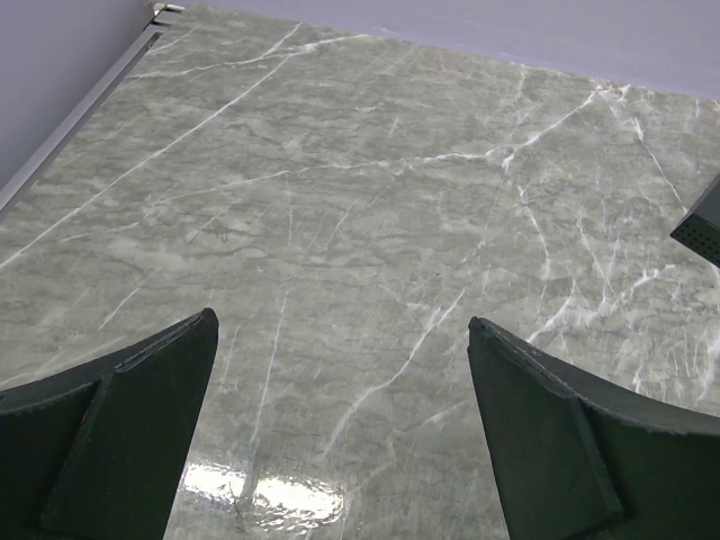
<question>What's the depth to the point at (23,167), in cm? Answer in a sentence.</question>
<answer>The camera is separated from the point at (23,167) by 32.0 cm.</answer>
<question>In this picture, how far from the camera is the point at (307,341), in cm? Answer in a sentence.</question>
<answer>From the viewpoint of this photo, the point at (307,341) is 24.6 cm away.</answer>
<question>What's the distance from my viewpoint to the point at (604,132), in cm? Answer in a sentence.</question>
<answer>The point at (604,132) appears at a camera distance of 38.2 cm.</answer>
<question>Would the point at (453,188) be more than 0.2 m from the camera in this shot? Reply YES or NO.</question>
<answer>YES</answer>
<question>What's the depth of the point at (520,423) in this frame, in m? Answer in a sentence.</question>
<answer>Looking through the camera, the point at (520,423) is about 0.101 m away.</answer>
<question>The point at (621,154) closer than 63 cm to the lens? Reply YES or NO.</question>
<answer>YES</answer>
